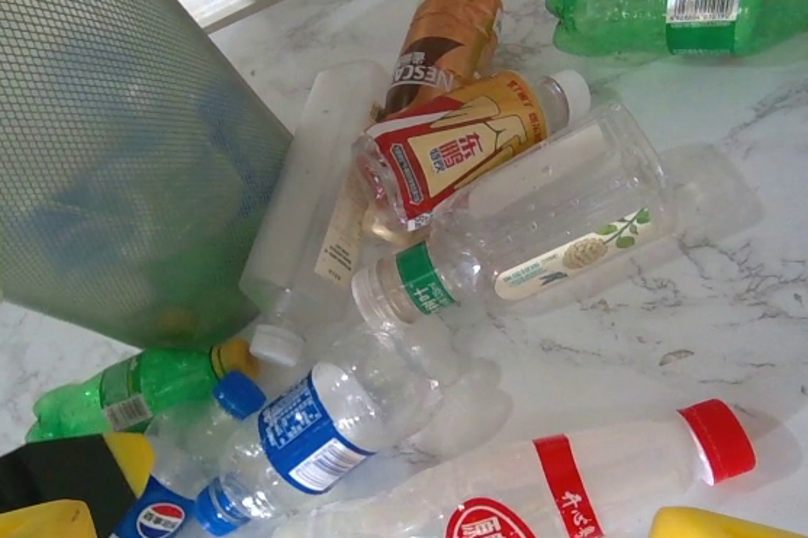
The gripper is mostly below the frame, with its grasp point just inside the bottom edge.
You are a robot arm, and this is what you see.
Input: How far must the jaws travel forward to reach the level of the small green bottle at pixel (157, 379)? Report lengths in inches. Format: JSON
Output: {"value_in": 9.7}
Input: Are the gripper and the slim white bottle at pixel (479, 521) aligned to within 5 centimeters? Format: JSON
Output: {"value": false}
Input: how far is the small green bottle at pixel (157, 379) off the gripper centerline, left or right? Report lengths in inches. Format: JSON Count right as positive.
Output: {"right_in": -5.5}
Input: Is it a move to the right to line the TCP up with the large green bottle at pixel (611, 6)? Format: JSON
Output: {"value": true}
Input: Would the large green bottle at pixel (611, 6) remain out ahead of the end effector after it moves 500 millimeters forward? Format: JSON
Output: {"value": false}
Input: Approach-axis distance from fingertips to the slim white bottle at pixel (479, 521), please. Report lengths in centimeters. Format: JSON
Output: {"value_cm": 10.1}
